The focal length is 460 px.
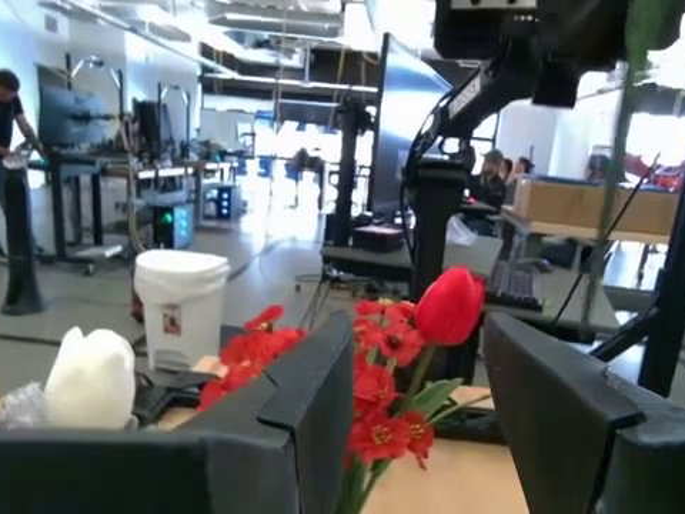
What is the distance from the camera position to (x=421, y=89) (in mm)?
1295

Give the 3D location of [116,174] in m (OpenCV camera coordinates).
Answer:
(-1.960, -0.714, 4.185)

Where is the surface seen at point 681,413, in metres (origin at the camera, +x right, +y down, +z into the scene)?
(0.046, 0.021, 0.058)

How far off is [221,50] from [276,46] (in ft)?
1.901

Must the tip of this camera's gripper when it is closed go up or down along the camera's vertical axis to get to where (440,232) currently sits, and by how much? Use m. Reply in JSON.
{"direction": "up", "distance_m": 0.055}

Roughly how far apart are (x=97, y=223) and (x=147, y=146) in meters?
0.857

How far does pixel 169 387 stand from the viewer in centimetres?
74.7

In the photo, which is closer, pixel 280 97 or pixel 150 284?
pixel 150 284

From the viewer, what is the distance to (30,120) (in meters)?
3.812

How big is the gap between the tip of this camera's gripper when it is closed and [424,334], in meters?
0.161

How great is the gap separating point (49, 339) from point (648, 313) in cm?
311.3

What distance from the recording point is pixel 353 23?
4752mm

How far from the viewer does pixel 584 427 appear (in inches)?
2.44

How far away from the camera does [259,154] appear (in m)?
5.053

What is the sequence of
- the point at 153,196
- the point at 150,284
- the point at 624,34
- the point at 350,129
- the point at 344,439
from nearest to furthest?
the point at 344,439 < the point at 624,34 < the point at 350,129 < the point at 150,284 < the point at 153,196

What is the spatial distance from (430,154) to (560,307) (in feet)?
2.322

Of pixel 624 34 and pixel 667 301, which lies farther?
pixel 667 301

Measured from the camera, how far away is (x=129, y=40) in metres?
4.907

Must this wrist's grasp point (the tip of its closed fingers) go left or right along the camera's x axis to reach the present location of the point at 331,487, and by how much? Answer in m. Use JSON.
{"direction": "left", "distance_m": 0.021}

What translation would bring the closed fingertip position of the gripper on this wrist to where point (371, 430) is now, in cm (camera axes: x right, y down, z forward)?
(-0.3, 7.6, 14.5)

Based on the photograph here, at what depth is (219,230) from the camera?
17.285ft

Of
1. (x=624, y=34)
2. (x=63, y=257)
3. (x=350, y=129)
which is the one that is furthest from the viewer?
(x=63, y=257)

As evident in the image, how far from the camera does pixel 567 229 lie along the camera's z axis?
207.2 cm

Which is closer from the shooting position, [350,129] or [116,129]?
[350,129]

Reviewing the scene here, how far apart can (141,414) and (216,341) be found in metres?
2.006

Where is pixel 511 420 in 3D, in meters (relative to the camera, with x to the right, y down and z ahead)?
(0.033, 0.032, 0.088)

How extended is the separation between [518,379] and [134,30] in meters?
5.770
